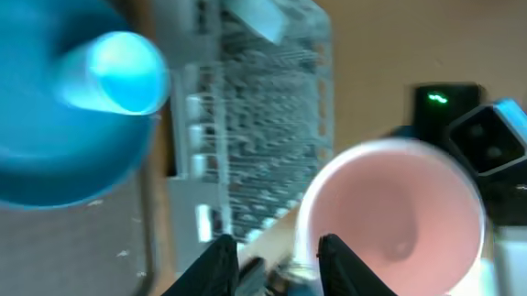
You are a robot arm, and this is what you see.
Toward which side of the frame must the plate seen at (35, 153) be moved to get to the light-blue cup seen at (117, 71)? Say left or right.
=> right
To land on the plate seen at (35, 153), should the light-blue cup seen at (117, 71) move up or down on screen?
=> down
